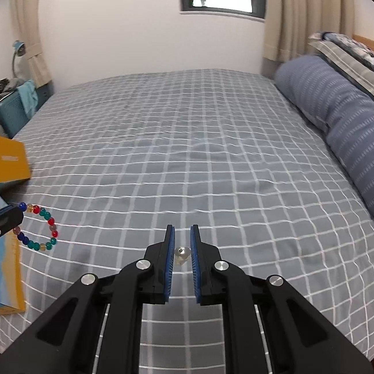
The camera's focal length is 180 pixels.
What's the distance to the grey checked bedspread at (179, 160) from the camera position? Around 41.6 cm
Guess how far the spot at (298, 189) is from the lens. Around 33.8 cm
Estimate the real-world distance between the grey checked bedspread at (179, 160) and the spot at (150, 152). Around 8.5 cm
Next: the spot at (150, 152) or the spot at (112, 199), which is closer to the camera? The spot at (112, 199)
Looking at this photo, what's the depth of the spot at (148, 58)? Around 83.0 cm
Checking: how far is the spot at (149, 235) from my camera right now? Around 27.5 cm
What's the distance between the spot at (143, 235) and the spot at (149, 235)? Around 1.0 cm
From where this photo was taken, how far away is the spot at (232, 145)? Around 46.1 cm
